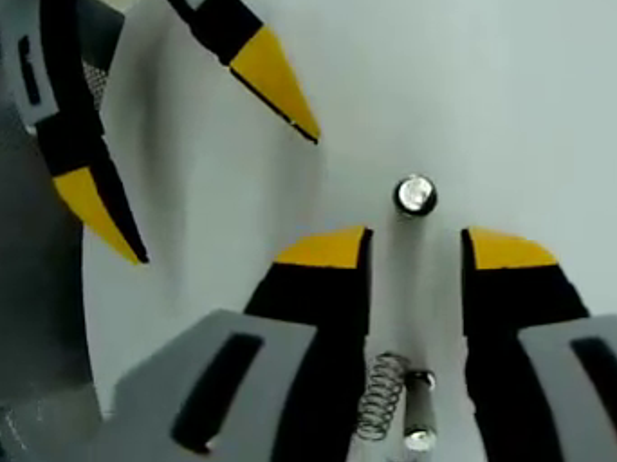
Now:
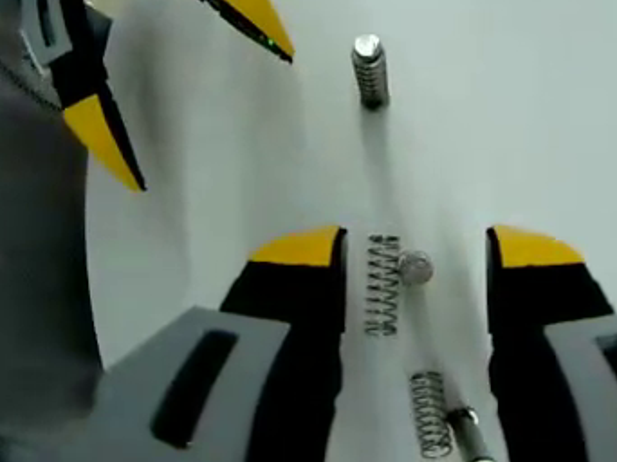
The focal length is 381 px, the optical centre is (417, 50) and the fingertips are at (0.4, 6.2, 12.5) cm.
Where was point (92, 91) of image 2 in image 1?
[83, 163]
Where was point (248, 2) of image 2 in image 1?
[265, 79]
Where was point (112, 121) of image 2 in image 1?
[107, 194]
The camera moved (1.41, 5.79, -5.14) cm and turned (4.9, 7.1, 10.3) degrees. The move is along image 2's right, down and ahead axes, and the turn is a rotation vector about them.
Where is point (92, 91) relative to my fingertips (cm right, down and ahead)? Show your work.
In image 1: (83, 163)
Lens distortion: too large to triangulate
Depth by eye ≈ 13.3 cm
Right of the camera ≈ -15.6 cm
Down from the camera ≈ 1.9 cm
From the fingertips = (right, down, depth) - fingertips = (-15.6, 1.9, 13.3) - (0.4, 6.2, 12.5) = (-16.0, -4.3, 0.8) cm
Between the fingers? no
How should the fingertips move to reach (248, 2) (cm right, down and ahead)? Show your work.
In image 1: (265, 79)
Lens distortion: noticeable, but triangulation still works here
Corrected for the turn = (265, 79) rotated by (-4.9, -7.1, -10.3) degrees = (216, 148)
Disparity in y = 148 - 2 = 146 px
Pixels from centre = 148 - 50 = 98 px
Depth = (focal length * move down - pixels from centre * move ahead) / disparity = (381 * 5.79 - 98 * (-5.14)) / 146 = (2205.99 - (-503.72)) / 146 = 2709.71 / 146 = 18.6 cm
Right of the camera ≈ -8.9 cm
Down from the camera ≈ -2.5 cm
From the fingertips = (right, down, depth) - fingertips = (-8.9, -2.5, 18.6) - (0.4, 6.2, 12.5) = (-9.3, -8.7, 6.1) cm
Between the fingers? no
